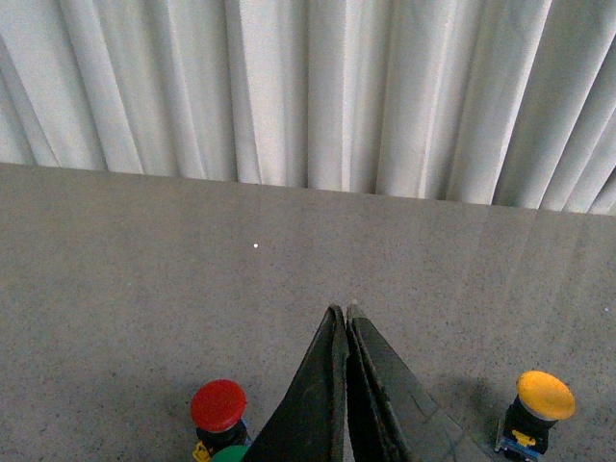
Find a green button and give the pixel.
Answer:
[228, 454]

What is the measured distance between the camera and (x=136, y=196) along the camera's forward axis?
71.6 cm

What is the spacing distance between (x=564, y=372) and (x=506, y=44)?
1.425 feet

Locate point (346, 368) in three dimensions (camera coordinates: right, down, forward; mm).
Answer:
(8, 27, 79)

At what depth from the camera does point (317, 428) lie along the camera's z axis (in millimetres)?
63

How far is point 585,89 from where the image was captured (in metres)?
0.55

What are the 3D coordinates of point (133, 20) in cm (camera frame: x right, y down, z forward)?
(-27.9, -34.6, 60.9)

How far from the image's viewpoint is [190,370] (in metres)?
0.37

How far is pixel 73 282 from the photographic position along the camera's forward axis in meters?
0.49

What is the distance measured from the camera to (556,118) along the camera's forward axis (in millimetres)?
584

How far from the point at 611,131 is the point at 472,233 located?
25.8 centimetres

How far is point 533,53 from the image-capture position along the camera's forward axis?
531 mm

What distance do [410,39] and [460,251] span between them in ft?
1.05

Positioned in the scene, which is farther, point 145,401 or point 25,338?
point 25,338

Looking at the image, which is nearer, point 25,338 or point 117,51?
point 25,338

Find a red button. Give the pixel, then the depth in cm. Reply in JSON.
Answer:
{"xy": [218, 407], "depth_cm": 25.8}

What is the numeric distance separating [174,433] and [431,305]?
1.002 ft

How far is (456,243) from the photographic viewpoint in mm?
583

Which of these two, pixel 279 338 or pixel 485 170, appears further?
pixel 485 170
